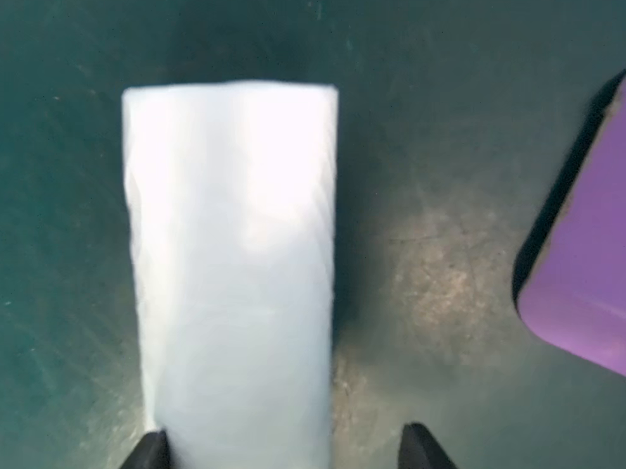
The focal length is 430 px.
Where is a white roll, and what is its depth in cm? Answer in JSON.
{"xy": [231, 147], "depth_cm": 7.7}
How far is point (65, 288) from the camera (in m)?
0.127
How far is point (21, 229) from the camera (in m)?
0.125
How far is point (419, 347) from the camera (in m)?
0.119
